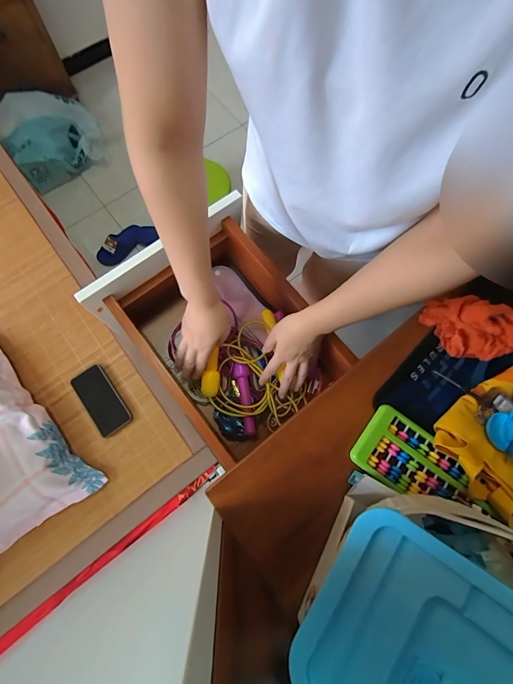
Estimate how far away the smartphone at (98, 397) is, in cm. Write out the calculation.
Edge pixels: (83, 371), (120, 430)
Actual size across the line of sight ≈ 16.2 cm
Size in pixels = √((120 − 83)² + (430 − 371)²) = 70 px
Focal length ≈ 310 px
Distance = focal length × actual size ÷ size in pixels = 310 × 16.2 ÷ 70 = 71.7 cm
